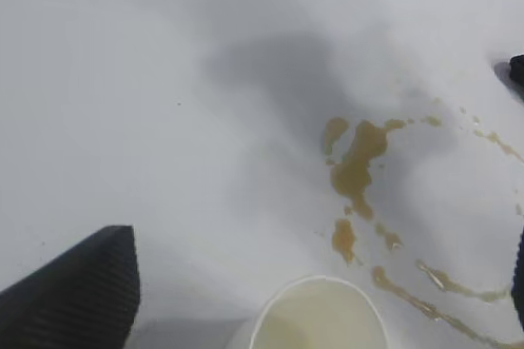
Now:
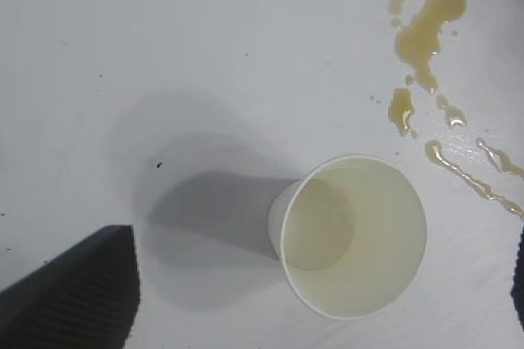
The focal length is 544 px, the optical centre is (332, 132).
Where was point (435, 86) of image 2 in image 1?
[372, 215]
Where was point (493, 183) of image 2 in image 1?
[438, 303]
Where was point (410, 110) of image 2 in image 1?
[352, 238]
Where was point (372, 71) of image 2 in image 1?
[313, 205]
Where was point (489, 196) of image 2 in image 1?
[436, 316]
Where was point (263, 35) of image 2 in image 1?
[208, 180]
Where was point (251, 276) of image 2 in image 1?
out of view
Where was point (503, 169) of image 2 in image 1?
[445, 287]
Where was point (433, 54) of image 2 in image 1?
[366, 186]
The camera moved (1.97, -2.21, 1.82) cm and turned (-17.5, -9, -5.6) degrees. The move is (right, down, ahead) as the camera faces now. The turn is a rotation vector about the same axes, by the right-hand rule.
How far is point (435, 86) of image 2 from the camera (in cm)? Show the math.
Match in image 1: (372, 215)
Lens distortion: small
Without the rotation = (372, 215) rotated by (17.5, 9, 5.6) degrees = (460, 55)
Disparity in y = 55 − 86 = -31 px
Pixels from centre = 55 − 132 = -77 px
Depth = (focal length × move down − pixels from centre × move ahead) ÷ disparity = (544 × (-2.21) − (-77) × 1.82) ÷ (-31) = (-1202.24 − (-140.14)) ÷ (-31) = -1062.1 ÷ (-31) = 34.3 cm
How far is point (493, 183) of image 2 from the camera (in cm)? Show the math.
Match in image 1: (438, 303)
Lens distortion: small
Without the rotation = (438, 303) rotated by (17.5, 9, 5.6) degrees = (514, 148)
Disparity in y = 148 − 183 = -35 px
Pixels from centre = 148 − 132 = 16 px
Depth = (focal length × move down − pixels from centre × move ahead) ÷ disparity = (544 × (-2.21) − 16 × 1.82) ÷ (-35) = (-1202.24 − 29.12) ÷ (-35) = -1231.36 ÷ (-35) = 35.2 cm
